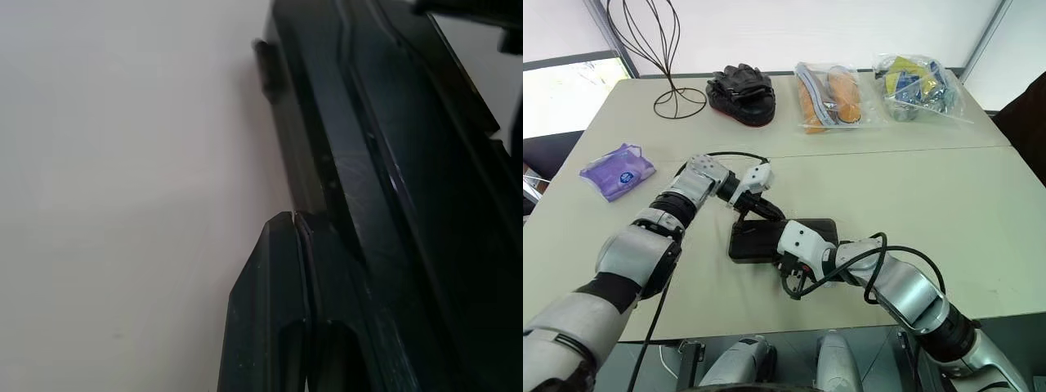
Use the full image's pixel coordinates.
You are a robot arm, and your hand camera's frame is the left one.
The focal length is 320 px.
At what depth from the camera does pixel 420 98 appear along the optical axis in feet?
0.33

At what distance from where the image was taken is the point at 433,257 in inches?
3.15

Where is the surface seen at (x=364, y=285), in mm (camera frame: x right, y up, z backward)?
(22, -19, -68)

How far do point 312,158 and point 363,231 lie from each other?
0.03 metres

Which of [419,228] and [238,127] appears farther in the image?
[238,127]

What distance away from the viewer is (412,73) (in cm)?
10.7

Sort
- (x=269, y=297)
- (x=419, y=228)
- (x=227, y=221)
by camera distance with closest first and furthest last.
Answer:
(x=269, y=297), (x=419, y=228), (x=227, y=221)

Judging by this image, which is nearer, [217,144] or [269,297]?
[269,297]

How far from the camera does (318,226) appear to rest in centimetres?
8.3

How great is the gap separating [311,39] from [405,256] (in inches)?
3.09

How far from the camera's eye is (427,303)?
75 millimetres

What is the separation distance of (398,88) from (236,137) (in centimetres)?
6.0

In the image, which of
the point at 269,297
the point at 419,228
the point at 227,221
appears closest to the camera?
the point at 269,297

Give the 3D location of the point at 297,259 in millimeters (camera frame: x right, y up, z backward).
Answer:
(8, -14, -72)

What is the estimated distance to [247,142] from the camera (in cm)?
12.6

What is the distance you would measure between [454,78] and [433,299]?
73 mm

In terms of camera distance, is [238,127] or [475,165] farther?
[238,127]

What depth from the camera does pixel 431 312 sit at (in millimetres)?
74

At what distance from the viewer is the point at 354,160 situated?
0.299 ft

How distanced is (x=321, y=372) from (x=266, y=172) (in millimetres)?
74

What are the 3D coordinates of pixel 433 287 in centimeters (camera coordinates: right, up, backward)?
(4.1, -2.2, -7.6)

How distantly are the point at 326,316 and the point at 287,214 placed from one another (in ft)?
0.12

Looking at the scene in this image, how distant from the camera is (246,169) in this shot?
0.395 feet
